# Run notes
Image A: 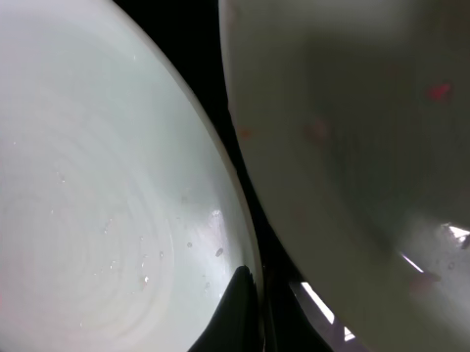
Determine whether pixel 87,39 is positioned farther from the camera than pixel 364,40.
yes
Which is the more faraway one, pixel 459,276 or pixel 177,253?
pixel 177,253
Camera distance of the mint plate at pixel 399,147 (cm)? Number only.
7.7
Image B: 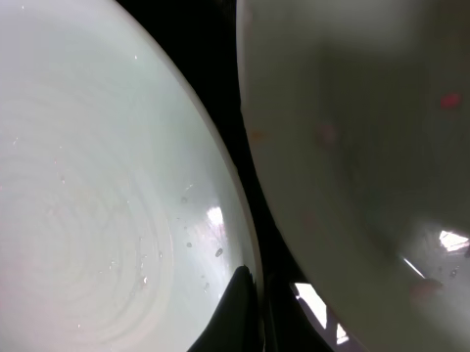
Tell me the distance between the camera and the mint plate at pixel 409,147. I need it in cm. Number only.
7.8
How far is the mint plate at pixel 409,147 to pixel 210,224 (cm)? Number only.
6.0
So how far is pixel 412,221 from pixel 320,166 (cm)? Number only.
2.9
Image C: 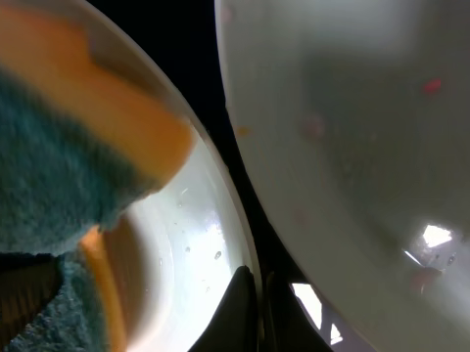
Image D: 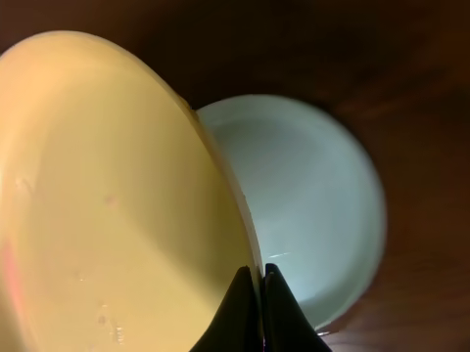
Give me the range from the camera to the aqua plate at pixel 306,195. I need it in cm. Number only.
24.3
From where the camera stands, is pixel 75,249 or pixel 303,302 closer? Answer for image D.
pixel 75,249
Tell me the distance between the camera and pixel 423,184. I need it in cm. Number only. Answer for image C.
7.8
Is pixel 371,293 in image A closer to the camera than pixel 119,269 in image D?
yes
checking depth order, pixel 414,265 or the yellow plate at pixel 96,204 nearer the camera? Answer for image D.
yellow plate at pixel 96,204
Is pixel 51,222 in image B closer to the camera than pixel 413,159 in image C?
no
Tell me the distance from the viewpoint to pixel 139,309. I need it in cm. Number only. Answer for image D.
12.5
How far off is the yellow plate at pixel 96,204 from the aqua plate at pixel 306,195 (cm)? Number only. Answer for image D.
15.9
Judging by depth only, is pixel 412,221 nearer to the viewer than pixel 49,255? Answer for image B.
yes
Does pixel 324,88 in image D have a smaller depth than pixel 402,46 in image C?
no
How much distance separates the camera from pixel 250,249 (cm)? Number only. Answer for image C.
9.3
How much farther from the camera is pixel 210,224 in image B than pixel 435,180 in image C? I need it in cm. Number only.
2.2
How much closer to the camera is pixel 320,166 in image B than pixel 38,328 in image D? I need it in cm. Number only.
6.5
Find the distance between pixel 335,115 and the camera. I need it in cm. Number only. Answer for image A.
7.9
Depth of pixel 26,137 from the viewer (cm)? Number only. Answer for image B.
11.3
